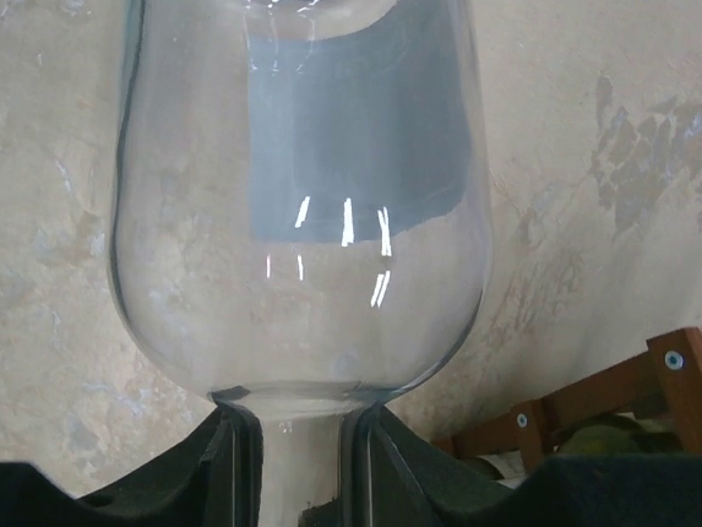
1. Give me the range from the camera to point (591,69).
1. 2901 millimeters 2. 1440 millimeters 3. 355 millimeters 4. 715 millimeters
3. 355 millimeters
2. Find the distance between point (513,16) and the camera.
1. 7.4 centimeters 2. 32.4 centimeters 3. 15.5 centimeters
2. 32.4 centimeters
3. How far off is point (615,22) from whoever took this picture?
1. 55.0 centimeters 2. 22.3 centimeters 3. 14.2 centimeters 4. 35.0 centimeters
4. 35.0 centimeters
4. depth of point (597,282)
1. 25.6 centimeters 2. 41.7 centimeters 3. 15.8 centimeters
2. 41.7 centimeters
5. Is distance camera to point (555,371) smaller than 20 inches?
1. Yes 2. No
1. Yes
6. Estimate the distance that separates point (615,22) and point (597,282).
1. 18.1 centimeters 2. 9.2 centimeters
1. 18.1 centimeters
